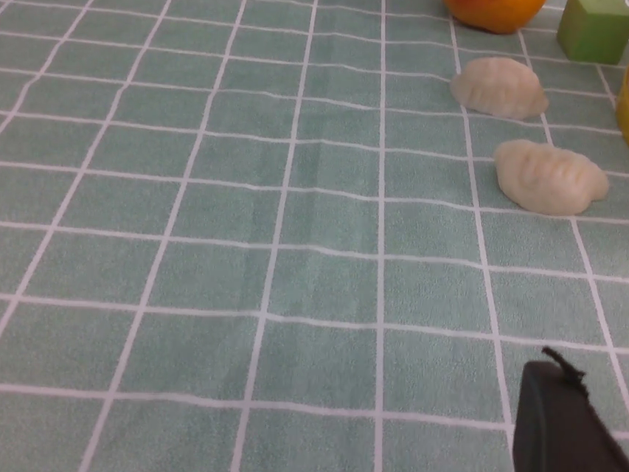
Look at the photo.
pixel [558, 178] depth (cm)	31.8
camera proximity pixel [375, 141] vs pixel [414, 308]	pixel [414, 308]
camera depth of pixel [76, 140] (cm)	34.9
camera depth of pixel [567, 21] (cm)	44.7
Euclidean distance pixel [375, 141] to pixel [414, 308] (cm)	11.9
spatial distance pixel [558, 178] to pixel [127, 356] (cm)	21.2
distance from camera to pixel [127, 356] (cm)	25.6
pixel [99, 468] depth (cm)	22.4
